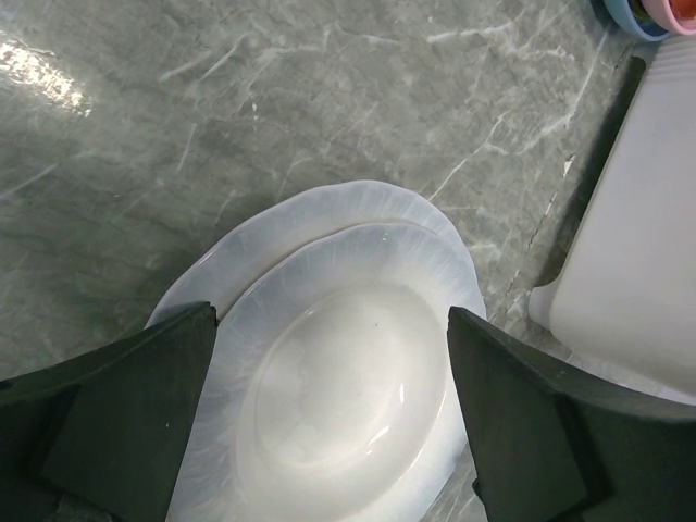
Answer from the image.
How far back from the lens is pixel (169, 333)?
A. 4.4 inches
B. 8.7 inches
A. 4.4 inches
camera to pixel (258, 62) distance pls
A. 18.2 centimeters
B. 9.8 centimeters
A. 18.2 centimeters
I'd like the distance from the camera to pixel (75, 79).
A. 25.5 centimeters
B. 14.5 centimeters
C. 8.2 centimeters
B. 14.5 centimeters
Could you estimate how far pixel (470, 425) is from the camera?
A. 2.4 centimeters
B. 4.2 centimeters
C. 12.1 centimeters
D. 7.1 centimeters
C. 12.1 centimeters
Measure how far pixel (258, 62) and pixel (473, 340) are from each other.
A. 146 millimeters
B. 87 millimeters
A. 146 millimeters
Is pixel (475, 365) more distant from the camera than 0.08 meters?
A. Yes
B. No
A. Yes
